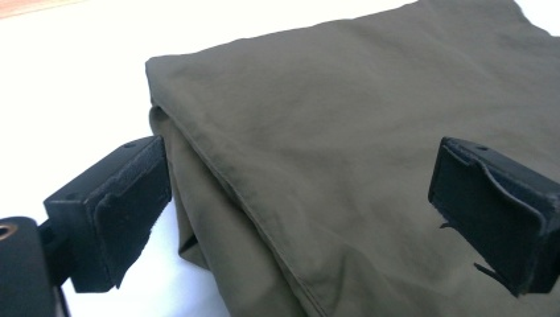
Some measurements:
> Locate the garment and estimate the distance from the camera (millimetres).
(344, 119), 151mm
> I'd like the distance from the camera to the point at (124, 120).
167mm
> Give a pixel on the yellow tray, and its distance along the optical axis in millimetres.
yellow tray not found
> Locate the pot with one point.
no pot in this image
